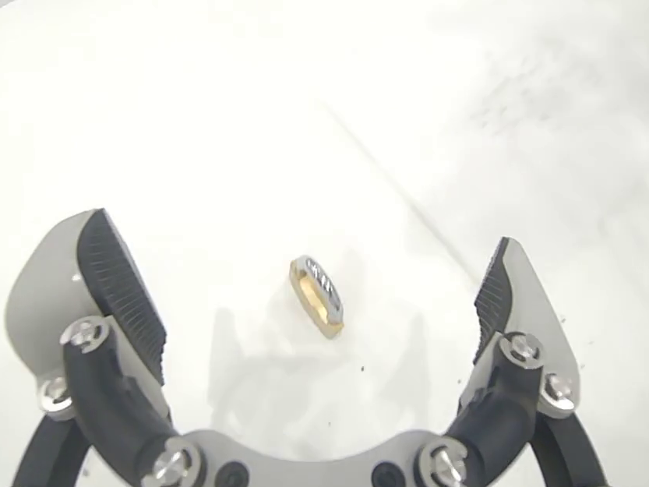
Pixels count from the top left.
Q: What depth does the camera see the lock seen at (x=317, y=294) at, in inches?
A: 8.3
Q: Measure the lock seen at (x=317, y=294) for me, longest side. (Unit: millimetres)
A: 51
